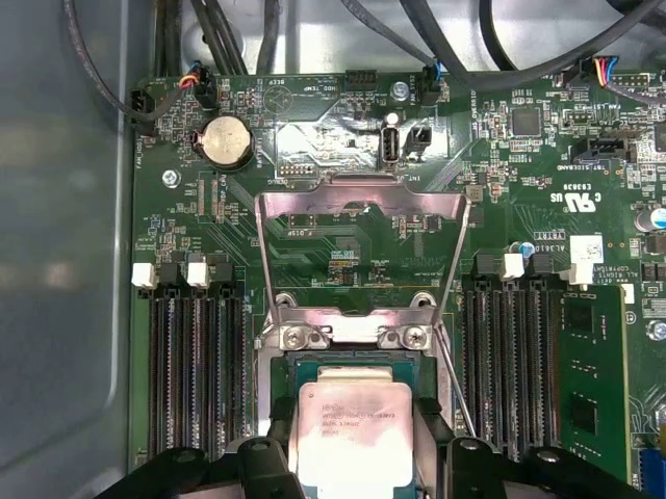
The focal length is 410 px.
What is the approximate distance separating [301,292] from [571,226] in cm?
11.2

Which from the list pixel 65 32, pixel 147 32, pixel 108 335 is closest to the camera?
pixel 65 32

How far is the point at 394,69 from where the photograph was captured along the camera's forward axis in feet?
0.604

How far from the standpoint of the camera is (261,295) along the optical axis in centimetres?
16.6

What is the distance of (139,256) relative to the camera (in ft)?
0.551

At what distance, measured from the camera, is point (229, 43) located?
0.184m

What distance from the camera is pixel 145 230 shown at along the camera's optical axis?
6.64 inches

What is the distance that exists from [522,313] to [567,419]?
4.1 centimetres

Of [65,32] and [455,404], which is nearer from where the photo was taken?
[65,32]

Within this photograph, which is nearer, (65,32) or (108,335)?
(65,32)

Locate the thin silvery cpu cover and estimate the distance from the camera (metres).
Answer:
(359,197), 0.164 metres

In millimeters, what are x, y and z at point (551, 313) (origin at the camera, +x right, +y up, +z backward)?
(85, -23, -158)

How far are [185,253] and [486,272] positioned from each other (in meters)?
0.117

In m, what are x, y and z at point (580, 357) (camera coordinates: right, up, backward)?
(0.088, -0.036, -0.145)

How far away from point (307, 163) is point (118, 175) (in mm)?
76

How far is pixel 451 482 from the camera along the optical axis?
9.3cm

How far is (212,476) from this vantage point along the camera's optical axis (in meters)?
0.101

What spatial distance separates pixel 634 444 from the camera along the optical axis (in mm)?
160
